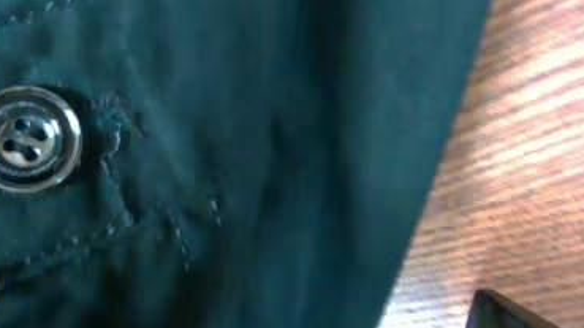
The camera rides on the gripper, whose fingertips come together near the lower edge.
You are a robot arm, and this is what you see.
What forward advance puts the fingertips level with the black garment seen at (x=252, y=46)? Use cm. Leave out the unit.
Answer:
2.2
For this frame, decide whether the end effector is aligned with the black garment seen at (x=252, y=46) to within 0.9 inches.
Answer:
no
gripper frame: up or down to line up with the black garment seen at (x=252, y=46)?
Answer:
up
